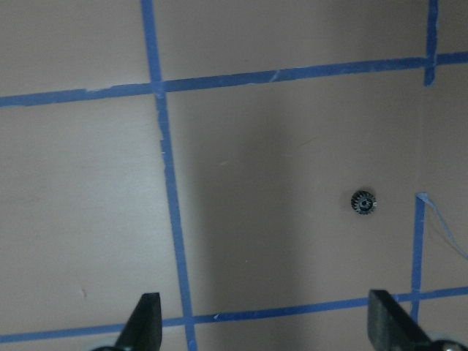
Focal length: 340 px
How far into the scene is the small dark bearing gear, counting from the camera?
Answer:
around 33.0 cm
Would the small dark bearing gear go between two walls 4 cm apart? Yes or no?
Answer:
yes
